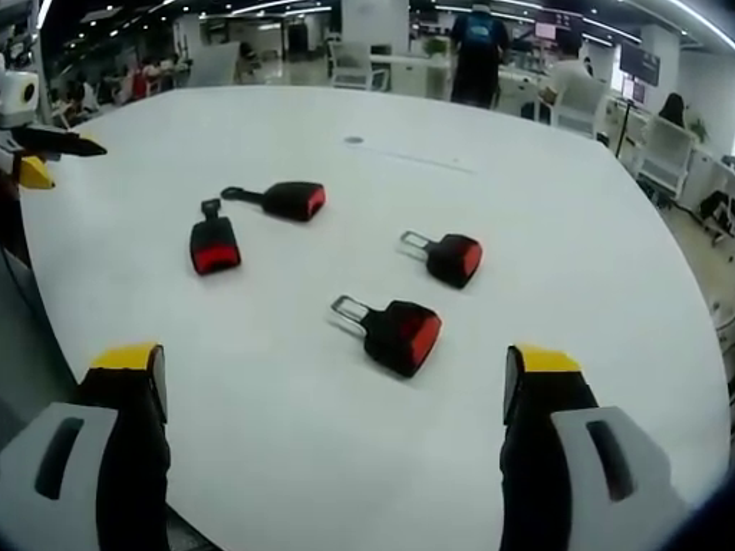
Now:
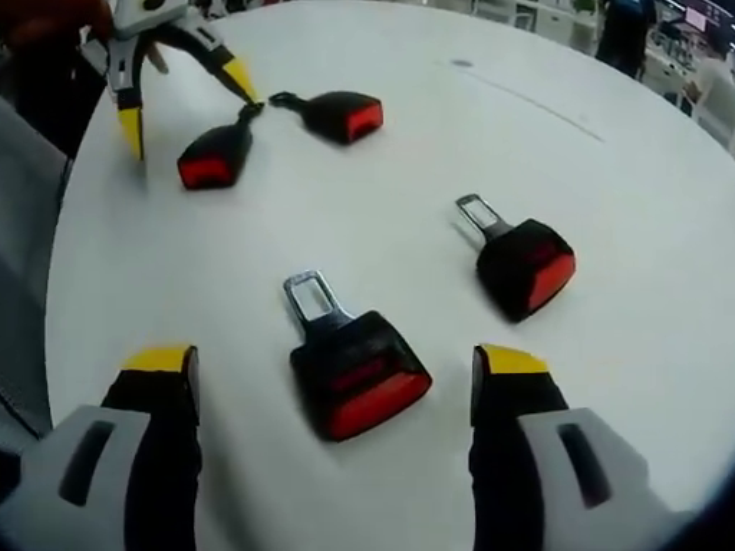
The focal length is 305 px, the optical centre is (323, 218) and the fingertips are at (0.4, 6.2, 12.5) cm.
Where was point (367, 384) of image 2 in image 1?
[417, 327]
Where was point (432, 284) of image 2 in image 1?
[408, 284]
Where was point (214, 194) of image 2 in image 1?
[227, 273]
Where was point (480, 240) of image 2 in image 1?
[423, 255]
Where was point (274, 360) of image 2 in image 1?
[354, 355]
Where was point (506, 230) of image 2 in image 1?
[436, 244]
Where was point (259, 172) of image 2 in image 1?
[247, 251]
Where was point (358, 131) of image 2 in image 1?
[312, 210]
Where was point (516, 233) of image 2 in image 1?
[442, 242]
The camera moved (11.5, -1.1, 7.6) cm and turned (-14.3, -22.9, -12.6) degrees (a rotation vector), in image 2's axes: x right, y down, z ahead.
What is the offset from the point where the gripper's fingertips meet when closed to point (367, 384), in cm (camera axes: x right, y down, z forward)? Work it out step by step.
Same point in image 1: (417, 327)
Lens distortion: significant, but it mostly cancels in the depth
Corrected for the turn = (417, 327) rotated by (14.3, 22.9, 12.6) degrees = (540, 295)
Shift in x = 540 − 367 = 173 px
Pixels from centre = 540 − 323 = 217 px
Depth = (focal length × move right − pixels from centre × move ahead) ÷ shift = (305 × 11.5 − 217 × 7.6) ÷ 173 = (3507.5 − 1649.2) ÷ 173 = 1858.3 ÷ 173 = 10.7 cm
Right of the camera ≈ 1.7 cm
Down from the camera ≈ 6.5 cm
From the fingertips = (right, down, depth) − fingertips = (1.7, 6.5, 10.7) − (0.4, 6.2, 12.5) = (1.3, 0.3, -1.8) cm
Would the fingertips close on that exact spot? yes
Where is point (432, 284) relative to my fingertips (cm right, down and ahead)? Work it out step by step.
Same point in image 1: (408, 284)
Lens distortion: small
Corrected for the turn = (408, 284) rotated by (14.3, 22.9, 12.6) degrees = (546, 247)
Shift in x = 546 − 432 = 114 px
Pixels from centre = 546 − 323 = 223 px
Depth = (focal length × move right − pixels from centre × move ahead) ÷ shift = (305 × 11.5 − 223 × 7.6) ÷ 114 = (3507.5 − 1694.8) ÷ 114 = 1812.7 ÷ 114 = 15.9 cm
Right of the camera ≈ 6.1 cm
Down from the camera ≈ 3.7 cm
From the fingertips = (right, down, depth) − fingertips = (6.1, 3.7, 15.9) − (0.4, 6.2, 12.5) = (5.7, -2.5, 3.4) cm
Would the fingertips close on that exact spot? no
